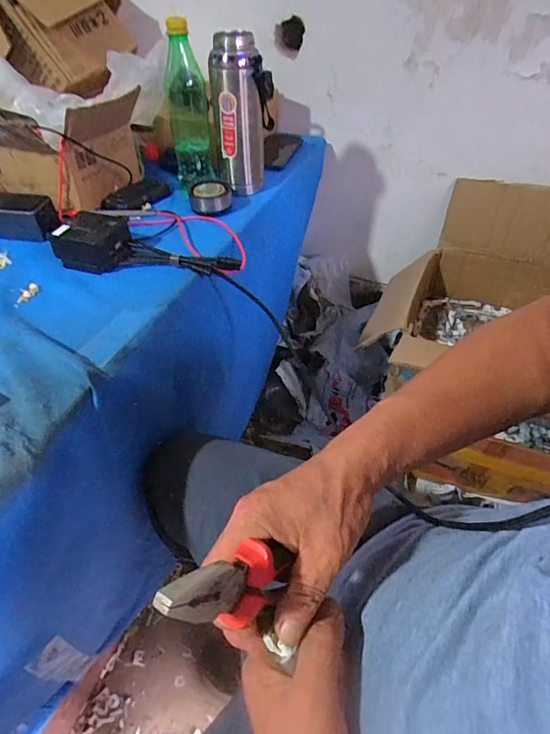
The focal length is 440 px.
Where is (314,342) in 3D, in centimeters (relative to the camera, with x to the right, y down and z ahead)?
(10.0, -6.1, 111.4)

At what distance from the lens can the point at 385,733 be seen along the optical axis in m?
0.227

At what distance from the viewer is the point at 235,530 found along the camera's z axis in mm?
254

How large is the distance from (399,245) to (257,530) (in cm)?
93.9

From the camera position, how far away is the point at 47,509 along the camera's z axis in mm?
423

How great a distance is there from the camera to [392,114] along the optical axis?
2.910ft

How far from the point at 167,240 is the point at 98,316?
0.185 metres

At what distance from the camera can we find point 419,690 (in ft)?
0.741

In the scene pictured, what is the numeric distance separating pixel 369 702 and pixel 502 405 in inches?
8.42

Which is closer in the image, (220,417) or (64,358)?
(64,358)

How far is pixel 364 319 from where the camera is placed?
3.746 ft

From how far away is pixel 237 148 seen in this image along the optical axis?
69.4cm

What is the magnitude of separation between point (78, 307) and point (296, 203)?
52.1 centimetres

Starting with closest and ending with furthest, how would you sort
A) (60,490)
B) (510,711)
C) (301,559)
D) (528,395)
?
(510,711)
(301,559)
(528,395)
(60,490)

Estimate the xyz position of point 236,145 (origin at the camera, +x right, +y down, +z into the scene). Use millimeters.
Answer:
(-61, -348, 690)

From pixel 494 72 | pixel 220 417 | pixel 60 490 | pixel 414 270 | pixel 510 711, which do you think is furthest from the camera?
pixel 414 270

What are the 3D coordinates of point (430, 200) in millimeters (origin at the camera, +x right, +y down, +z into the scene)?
(337, -360, 950)

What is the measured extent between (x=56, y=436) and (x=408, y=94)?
87.0 cm

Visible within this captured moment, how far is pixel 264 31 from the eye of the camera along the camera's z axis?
919 mm

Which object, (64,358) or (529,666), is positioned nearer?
(529,666)

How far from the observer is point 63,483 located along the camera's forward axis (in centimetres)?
43.2

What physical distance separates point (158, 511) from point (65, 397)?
23.3 centimetres

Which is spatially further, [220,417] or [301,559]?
[220,417]
